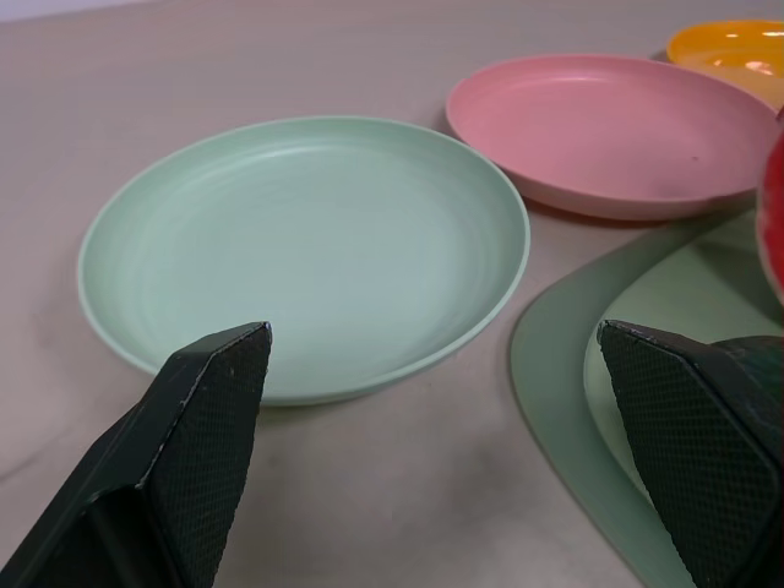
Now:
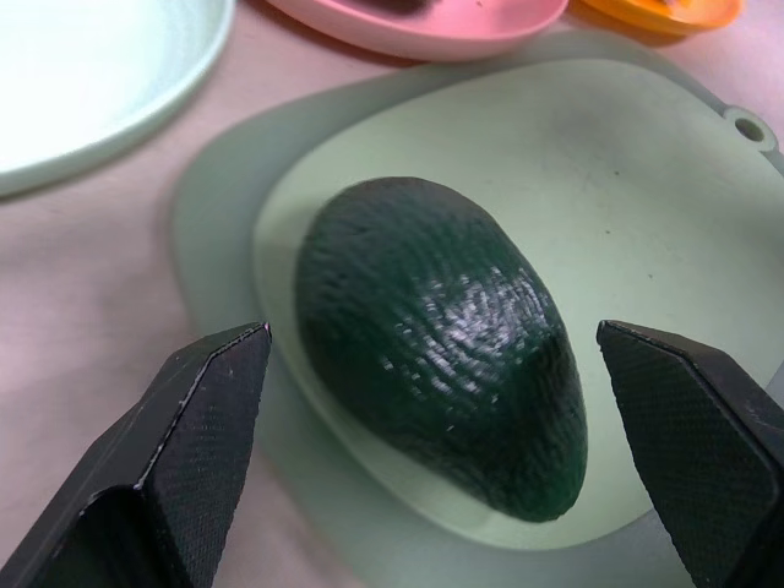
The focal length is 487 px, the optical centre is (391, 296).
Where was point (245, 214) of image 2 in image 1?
[571, 373]
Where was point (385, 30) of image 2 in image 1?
[644, 200]
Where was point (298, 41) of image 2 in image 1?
[560, 220]
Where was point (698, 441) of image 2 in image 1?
on the gripper
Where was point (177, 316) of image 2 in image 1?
[539, 466]
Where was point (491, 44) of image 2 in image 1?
[742, 191]
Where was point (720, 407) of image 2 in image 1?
on the gripper
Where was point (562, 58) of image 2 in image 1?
out of view
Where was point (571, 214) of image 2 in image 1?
out of view
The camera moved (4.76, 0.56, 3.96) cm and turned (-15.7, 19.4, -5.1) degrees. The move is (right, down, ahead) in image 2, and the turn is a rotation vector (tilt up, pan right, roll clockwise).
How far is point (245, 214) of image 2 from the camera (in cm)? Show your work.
Same point in image 1: (571, 373)
Lens distortion: small
Without the rotation = (571, 373) rotated by (15.7, -19.4, 5.1) degrees = (396, 245)
Parallax in x = 396 - 245 = 151 px
Pixels from centre = 396 - 391 = 5 px
Depth = (focal length * move right - pixels from centre * move ahead) / parallax = (487 * 4.76 - 5 * 3.96) / 151 = (2318.12 - 19.8) / 151 = 2298.32 / 151 = 15.2 cm
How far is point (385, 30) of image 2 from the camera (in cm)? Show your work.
Same point in image 1: (644, 200)
Lens distortion: small
Without the rotation = (644, 200) rotated by (15.7, -19.4, 5.1) degrees = (485, 85)
Parallax in x = 485 - 385 = 100 px
Pixels from centre = 485 - 391 = 94 px
Depth = (focal length * move right - pixels from centre * move ahead) / parallax = (487 * 4.76 - 94 * 3.96) / 100 = (2318.12 - 372.24) / 100 = 1945.88 / 100 = 19.5 cm
